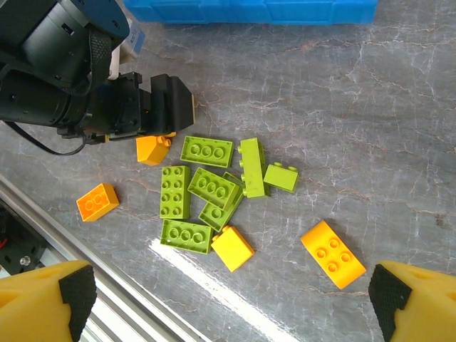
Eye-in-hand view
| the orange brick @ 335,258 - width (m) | 0.031 |
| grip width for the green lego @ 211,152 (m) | 0.032 |
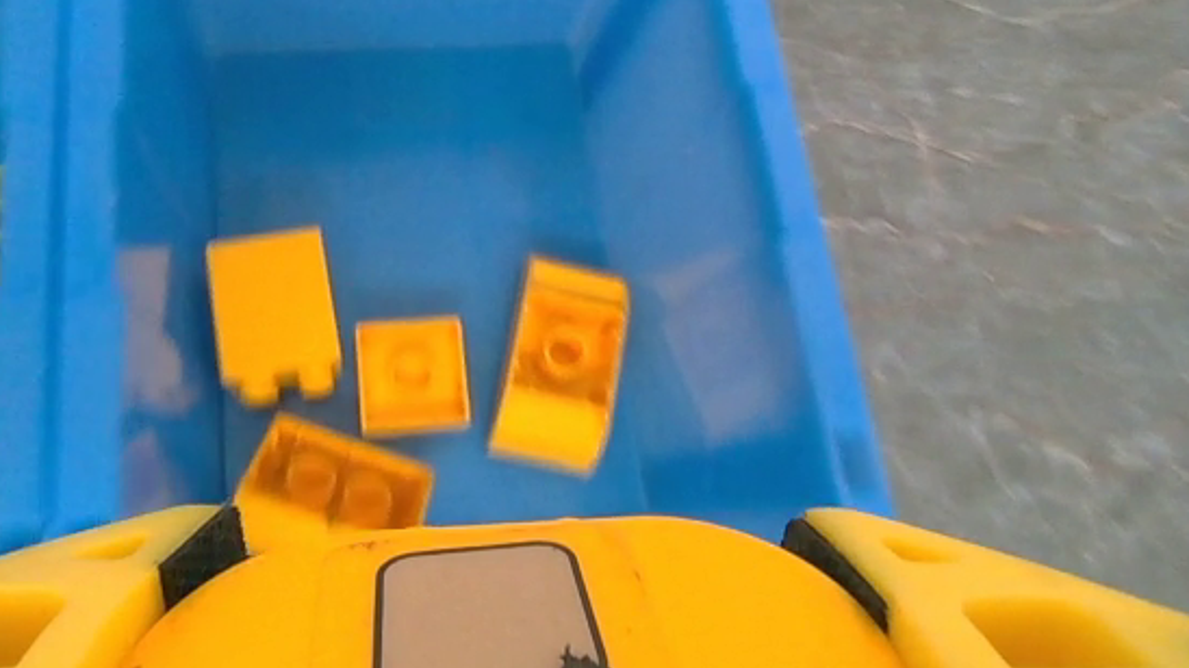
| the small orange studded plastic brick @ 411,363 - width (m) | 0.032 |
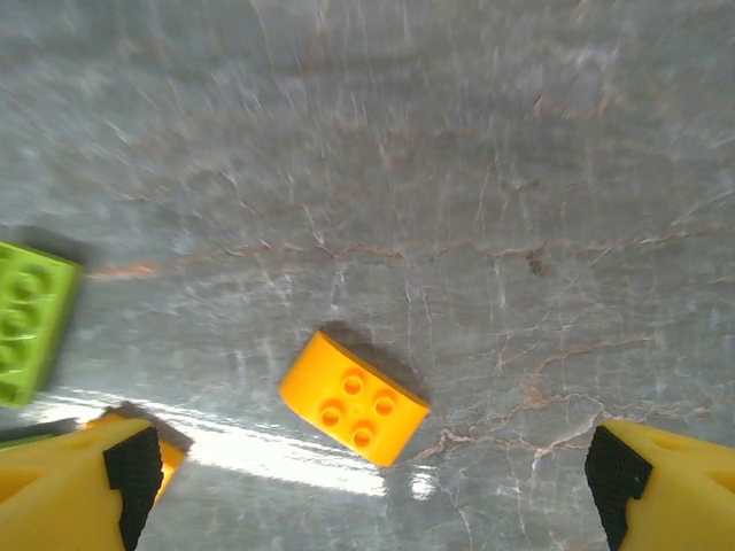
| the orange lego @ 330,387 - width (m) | 0.033 |
